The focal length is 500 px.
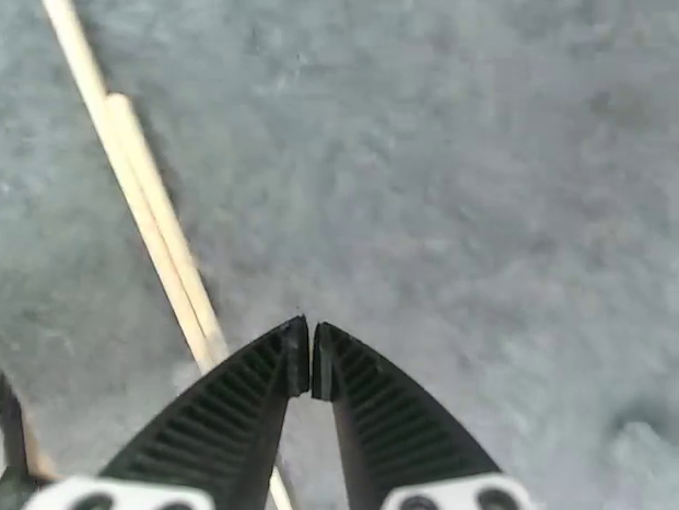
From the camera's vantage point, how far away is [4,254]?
14.6 cm

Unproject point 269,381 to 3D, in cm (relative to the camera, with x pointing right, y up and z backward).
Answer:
(-1.5, -2.7, -10.7)

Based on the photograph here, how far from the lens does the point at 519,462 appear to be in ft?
0.749

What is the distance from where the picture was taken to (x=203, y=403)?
9.7 centimetres

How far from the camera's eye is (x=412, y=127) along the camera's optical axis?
0.513 ft

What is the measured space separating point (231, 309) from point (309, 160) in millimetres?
57

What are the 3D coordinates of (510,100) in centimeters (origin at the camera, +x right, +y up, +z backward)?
(5.4, 4.9, -15.9)

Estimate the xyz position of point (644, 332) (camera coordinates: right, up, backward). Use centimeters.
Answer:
(12.9, -3.3, -21.3)

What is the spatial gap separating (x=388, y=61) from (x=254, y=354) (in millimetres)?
92

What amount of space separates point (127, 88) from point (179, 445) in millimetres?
96

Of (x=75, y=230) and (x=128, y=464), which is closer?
(x=128, y=464)

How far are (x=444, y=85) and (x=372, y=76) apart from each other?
0.023m

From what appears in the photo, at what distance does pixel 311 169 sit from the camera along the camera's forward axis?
6.08 inches

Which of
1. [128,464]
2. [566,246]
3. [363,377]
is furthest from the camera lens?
[566,246]

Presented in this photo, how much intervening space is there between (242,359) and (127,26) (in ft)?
0.297

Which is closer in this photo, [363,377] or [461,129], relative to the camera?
[363,377]

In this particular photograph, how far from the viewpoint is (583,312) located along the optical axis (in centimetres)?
20.3

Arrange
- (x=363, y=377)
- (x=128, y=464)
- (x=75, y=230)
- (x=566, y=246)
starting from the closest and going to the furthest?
(x=128, y=464) < (x=363, y=377) < (x=75, y=230) < (x=566, y=246)

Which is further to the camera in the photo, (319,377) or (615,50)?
(615,50)

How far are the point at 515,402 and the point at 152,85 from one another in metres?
0.184

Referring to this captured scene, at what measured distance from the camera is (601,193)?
0.599 ft

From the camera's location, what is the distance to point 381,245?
171 mm

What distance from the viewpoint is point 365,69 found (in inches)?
5.74
